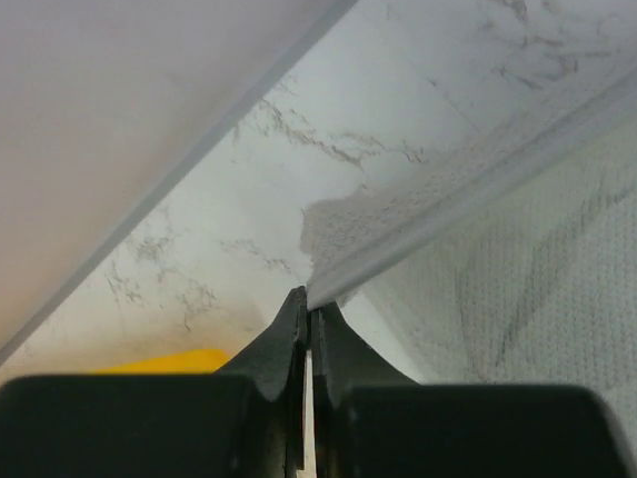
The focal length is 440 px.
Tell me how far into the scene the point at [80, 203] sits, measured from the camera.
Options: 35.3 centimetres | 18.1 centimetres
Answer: 35.3 centimetres
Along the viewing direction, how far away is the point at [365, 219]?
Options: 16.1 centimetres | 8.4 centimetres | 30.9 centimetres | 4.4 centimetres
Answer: 30.9 centimetres
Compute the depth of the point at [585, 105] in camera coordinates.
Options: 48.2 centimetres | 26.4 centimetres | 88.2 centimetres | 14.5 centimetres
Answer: 26.4 centimetres
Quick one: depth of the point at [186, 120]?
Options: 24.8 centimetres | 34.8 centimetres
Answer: 34.8 centimetres
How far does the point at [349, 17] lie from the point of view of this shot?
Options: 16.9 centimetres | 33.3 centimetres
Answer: 33.3 centimetres
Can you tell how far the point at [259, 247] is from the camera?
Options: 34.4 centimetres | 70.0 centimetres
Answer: 34.4 centimetres
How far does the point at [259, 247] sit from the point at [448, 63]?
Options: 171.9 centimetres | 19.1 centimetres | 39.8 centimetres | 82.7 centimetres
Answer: 19.1 centimetres
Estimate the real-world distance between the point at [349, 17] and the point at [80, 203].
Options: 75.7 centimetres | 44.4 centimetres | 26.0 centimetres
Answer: 26.0 centimetres
